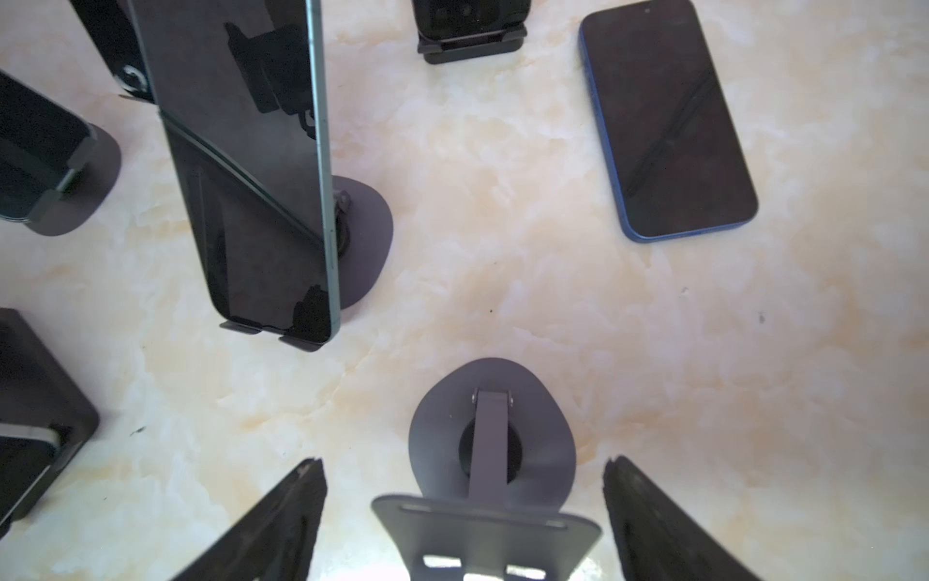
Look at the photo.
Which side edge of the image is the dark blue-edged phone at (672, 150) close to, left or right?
right
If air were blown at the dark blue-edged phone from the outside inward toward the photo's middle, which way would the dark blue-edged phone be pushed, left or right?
left
